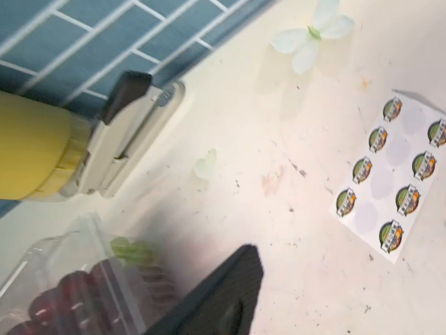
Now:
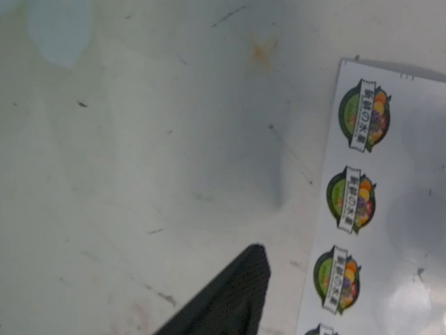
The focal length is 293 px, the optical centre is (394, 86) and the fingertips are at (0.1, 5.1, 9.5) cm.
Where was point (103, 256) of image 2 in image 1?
[278, 144]
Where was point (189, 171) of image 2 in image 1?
[324, 119]
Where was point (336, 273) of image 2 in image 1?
[362, 167]
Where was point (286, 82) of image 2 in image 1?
[369, 93]
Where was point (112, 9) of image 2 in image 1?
[322, 60]
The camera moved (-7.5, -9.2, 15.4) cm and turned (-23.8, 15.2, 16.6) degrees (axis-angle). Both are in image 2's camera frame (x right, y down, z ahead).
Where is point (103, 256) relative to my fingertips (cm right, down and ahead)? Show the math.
Match in image 1: (278, 144)
Lens distortion: small
Corrected for the turn = (278, 144) rotated by (23.8, -15.2, -16.6) degrees = (186, 69)
Disparity in y = 69 − 256 = -187 px
Pixels from centre = 69 − 86 = -17 px
Depth = (focal length × move down − pixels from centre × move ahead) ÷ disparity = (293 × (-9.2) − (-17) × 15.4) ÷ (-187) = (-2695.6 − (-261.8)) ÷ (-187) = -2433.8 ÷ (-187) = 13.0 cm
Right of the camera ≈ -13.0 cm
Down from the camera ≈ 7.0 cm
From the fingertips = (right, down, depth) − fingertips = (-13.0, 7.0, 13.0) − (0.1, 5.1, 9.5) = (-13.1, 1.9, 3.5) cm
Would the fingertips close on that exact spot? no
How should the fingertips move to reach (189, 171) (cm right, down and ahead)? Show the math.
Match in image 1: (324, 119)
Lens distortion: small
Corrected for the turn = (324, 119) rotated by (23.8, -15.2, -16.6) degrees = (226, 27)
Disparity in y = 27 − 171 = -144 px
Pixels from centre = 27 − 86 = -59 px
Depth = (focal length × move down − pixels from centre × move ahead) ÷ disparity = (293 × (-9.2) − (-59) × 15.4) ÷ (-144) = (-2695.6 − (-908.6)) ÷ (-144) = -1787 ÷ (-144) = 12.4 cm
Right of the camera ≈ -8.7 cm
Down from the camera ≈ 3.3 cm
From the fingertips = (right, down, depth) − fingertips = (-8.7, 3.3, 12.4) − (0.1, 5.1, 9.5) = (-8.8, -1.8, 2.9) cm
Would the fingertips close on that exact spot? no
